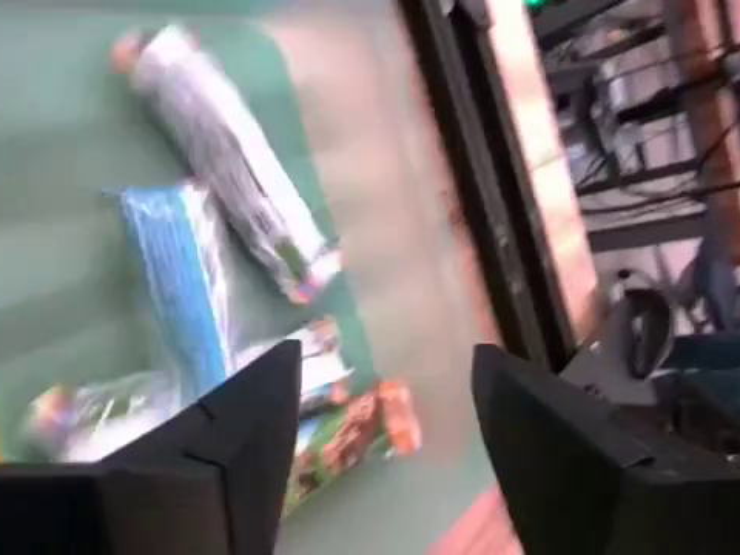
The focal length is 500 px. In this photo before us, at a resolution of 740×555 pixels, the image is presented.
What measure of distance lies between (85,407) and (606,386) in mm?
396

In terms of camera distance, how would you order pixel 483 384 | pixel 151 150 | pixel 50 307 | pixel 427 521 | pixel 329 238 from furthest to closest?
pixel 427 521, pixel 329 238, pixel 151 150, pixel 50 307, pixel 483 384

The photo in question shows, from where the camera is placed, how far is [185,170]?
0.702 feet

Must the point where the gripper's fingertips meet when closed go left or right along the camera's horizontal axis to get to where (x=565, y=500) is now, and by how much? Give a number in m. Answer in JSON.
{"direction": "right", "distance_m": 0.022}

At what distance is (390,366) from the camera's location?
0.279m

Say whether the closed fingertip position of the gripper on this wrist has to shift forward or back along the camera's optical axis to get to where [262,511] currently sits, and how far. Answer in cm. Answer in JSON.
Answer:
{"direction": "back", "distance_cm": 3.7}

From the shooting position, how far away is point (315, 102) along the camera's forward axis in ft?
0.861

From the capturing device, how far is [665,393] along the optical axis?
0.350 m

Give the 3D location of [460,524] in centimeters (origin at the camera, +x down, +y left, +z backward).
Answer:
(15.5, -5.6, -31.3)

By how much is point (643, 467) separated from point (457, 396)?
27.3 cm

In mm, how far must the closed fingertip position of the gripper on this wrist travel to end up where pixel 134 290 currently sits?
132

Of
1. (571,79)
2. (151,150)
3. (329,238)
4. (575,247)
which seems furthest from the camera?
(571,79)

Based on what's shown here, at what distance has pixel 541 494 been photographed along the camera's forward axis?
78mm

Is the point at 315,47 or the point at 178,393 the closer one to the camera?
the point at 178,393

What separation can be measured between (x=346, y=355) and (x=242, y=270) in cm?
7.4

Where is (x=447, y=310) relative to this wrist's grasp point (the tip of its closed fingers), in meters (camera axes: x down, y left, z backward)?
(0.001, -0.044, -0.214)

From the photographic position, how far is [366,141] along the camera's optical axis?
0.944 feet

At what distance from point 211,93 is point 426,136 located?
0.544ft

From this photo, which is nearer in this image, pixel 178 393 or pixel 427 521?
pixel 178 393

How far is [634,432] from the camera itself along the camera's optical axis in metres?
0.068

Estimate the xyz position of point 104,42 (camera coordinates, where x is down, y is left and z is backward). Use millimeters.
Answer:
(-94, 107, -195)

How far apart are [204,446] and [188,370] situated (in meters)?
0.141

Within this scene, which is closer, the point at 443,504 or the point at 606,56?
the point at 443,504

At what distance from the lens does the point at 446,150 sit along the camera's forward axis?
0.343m

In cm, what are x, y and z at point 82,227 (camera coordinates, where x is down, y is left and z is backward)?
(-1.9, 10.9, -18.4)

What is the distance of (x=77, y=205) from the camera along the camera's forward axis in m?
0.184

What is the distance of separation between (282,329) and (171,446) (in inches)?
6.67
